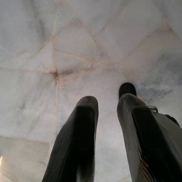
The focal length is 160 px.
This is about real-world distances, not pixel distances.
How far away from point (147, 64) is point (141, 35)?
4.69 inches

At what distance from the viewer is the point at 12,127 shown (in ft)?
2.461

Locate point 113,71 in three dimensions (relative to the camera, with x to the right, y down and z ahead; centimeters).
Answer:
(9.1, -7.8, 63.6)

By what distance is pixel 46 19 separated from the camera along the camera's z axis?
0.658 metres

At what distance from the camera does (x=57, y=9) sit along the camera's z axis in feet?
2.120

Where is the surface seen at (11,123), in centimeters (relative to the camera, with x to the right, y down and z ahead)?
(-37.5, 15.6, 74.8)

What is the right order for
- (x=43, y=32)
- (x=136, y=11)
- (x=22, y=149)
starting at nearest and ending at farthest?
(x=136, y=11) < (x=43, y=32) < (x=22, y=149)

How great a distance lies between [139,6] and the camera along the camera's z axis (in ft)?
1.953

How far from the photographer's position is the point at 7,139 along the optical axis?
76.4 centimetres

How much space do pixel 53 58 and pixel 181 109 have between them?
57.3cm

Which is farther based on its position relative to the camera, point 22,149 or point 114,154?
point 22,149

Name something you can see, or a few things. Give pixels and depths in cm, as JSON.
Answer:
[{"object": "floor", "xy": [31, 57], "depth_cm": 68.8}]

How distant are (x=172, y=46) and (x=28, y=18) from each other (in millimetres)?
607

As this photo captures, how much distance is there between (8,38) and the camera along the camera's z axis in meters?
0.697

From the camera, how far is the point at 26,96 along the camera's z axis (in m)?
0.716

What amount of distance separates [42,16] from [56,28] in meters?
0.077

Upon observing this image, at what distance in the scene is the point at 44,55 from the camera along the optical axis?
0.677 metres

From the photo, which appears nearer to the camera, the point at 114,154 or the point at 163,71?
the point at 163,71
